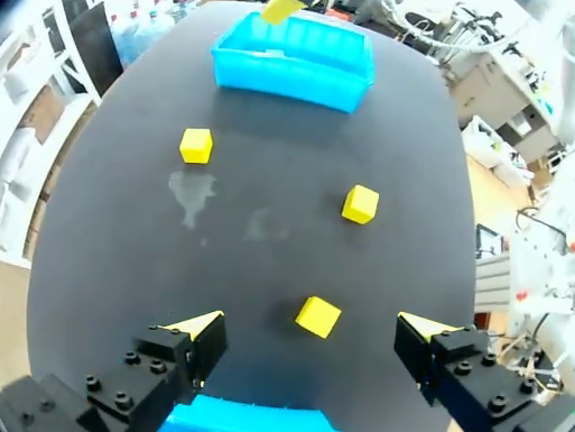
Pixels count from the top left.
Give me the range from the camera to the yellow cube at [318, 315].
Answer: 206mm.
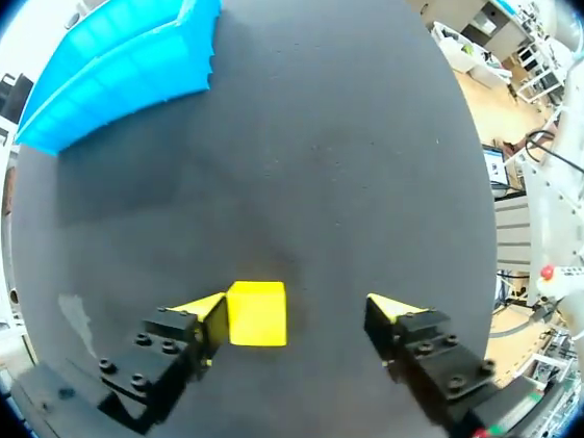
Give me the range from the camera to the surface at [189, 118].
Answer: 140mm.
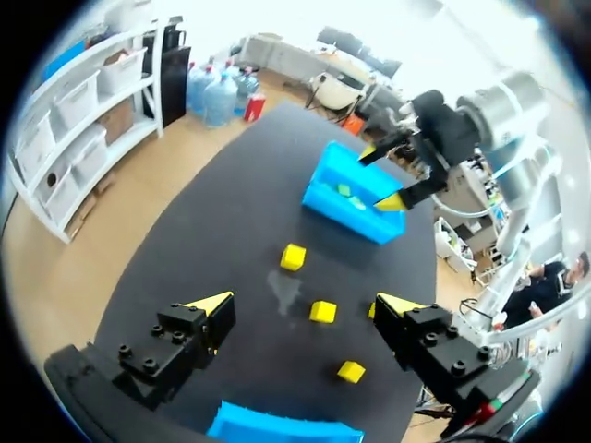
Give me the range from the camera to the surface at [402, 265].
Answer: 445mm.
